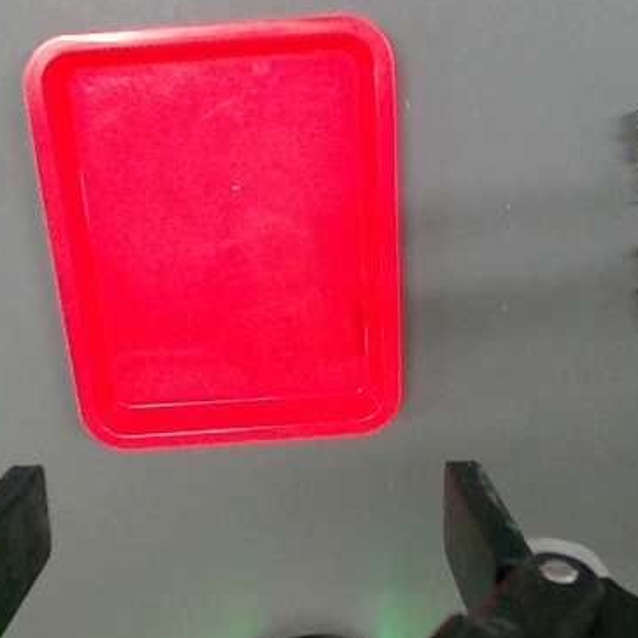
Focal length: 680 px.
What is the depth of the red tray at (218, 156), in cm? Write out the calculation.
Real size ≈ 33.5 cm
Edge pixels: (206, 26), (231, 440)
Size in the image = sqrt((231 - 206)^2 + (440 - 26)^2) = 415 px
Distance from the camera = focal length * real size / size in the image = 680 * 33.5 / 415 = 54.9 cm
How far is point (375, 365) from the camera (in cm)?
57.1
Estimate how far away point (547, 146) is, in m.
0.528
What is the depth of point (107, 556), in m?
0.632
